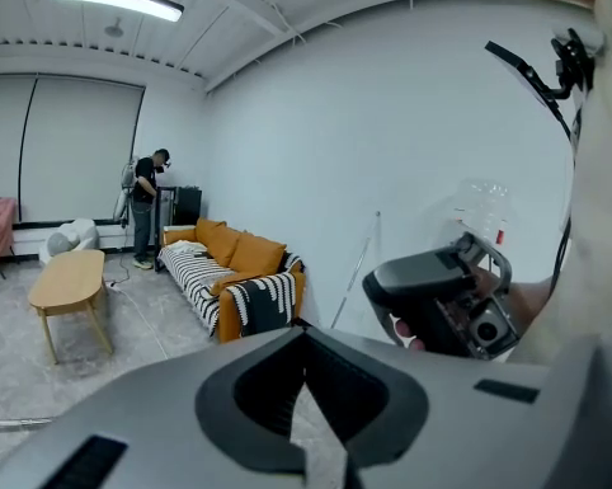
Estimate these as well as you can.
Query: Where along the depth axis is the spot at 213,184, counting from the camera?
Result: 2.44 meters
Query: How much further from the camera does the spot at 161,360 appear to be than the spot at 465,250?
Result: 0.81 meters
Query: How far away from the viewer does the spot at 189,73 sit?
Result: 2.10 meters
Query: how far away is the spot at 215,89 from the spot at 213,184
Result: 1.68 meters
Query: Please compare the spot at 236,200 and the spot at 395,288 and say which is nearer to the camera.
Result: The spot at 395,288
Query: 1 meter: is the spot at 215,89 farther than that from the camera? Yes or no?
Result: Yes
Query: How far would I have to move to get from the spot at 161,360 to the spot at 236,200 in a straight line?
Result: 1.70 meters
